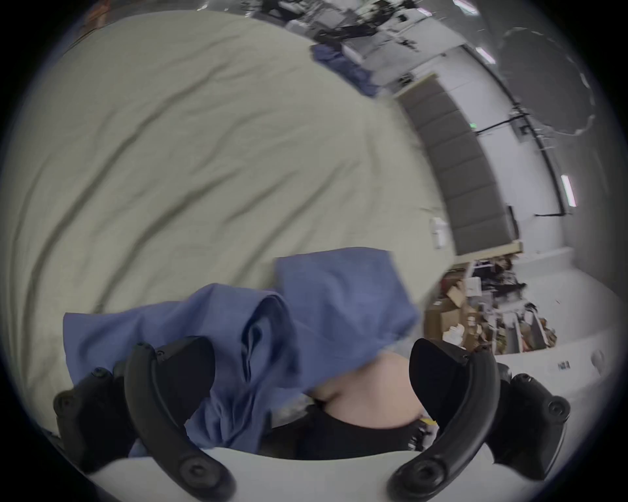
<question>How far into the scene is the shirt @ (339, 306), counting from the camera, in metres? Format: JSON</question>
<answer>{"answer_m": 0.190}</answer>
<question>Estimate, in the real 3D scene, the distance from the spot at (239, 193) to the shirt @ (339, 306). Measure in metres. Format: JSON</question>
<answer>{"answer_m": 0.171}</answer>
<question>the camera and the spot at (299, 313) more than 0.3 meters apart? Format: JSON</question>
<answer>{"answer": false}</answer>
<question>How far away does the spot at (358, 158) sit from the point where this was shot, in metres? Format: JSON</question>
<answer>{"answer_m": 0.379}</answer>
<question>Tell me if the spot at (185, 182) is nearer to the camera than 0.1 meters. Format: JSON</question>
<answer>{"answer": false}</answer>
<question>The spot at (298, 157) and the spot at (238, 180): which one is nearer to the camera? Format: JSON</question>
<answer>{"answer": "spot at (238, 180)"}</answer>
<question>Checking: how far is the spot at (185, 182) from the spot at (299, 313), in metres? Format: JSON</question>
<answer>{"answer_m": 0.186}</answer>
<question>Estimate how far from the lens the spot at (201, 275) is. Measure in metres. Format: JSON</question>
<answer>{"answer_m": 0.162}</answer>
